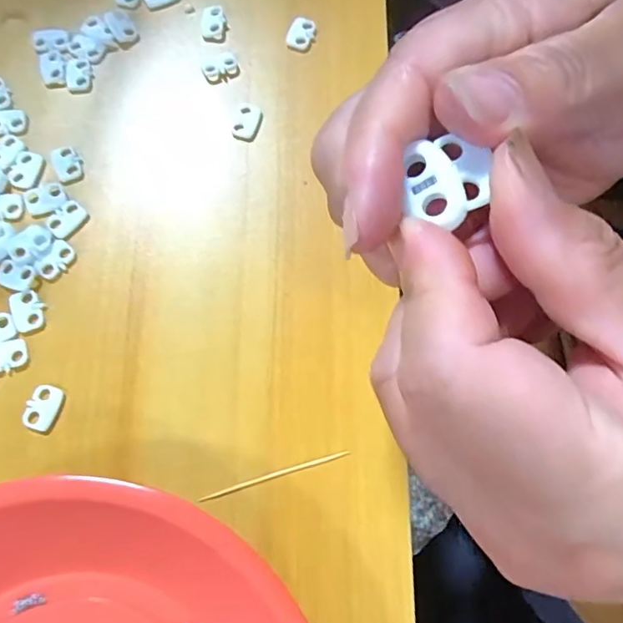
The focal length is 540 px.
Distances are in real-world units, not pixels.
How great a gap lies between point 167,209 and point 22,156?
78 millimetres

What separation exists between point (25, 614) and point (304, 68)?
0.895 feet

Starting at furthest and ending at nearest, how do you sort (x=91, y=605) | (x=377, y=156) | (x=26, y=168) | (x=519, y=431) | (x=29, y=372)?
(x=26, y=168) → (x=29, y=372) → (x=91, y=605) → (x=377, y=156) → (x=519, y=431)

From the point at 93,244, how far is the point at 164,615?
0.523ft

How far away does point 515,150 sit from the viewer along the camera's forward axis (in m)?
0.106

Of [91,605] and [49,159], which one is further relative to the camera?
[49,159]

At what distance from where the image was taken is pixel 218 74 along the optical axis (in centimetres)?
27.5

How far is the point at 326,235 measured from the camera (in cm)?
25.2

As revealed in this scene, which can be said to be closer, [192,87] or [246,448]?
[246,448]

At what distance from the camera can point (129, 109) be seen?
0.271 m

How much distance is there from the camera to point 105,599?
209mm

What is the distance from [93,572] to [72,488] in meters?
0.041

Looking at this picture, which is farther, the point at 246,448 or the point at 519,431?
the point at 246,448

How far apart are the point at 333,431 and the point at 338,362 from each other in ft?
0.097

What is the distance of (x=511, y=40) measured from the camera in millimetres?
126

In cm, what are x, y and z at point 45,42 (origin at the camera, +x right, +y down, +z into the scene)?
(-13.7, -13.9, 27.9)

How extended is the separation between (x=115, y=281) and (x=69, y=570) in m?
0.119

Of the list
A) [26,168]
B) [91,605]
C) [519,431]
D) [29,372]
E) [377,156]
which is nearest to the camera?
[519,431]

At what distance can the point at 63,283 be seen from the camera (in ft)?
0.803

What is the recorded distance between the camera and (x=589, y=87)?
121mm

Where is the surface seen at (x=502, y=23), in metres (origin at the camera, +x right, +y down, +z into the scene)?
(0.044, -0.066, 0.125)

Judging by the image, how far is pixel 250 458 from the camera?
0.732 feet

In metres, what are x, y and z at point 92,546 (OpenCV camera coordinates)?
(-0.087, 0.093, 0.214)
